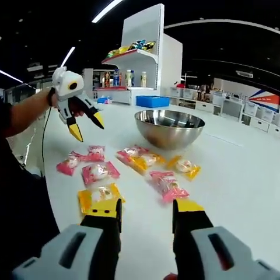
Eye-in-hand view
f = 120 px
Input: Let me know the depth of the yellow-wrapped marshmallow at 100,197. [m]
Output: 0.166 m
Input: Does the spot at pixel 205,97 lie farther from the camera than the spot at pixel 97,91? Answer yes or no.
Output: yes
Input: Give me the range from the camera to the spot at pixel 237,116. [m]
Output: 1.674 m
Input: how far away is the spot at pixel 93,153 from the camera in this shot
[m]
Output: 0.288 m
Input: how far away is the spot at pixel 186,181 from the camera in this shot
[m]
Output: 0.227 m
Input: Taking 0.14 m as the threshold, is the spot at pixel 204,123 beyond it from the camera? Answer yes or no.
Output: yes
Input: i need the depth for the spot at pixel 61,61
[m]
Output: 4.154 m
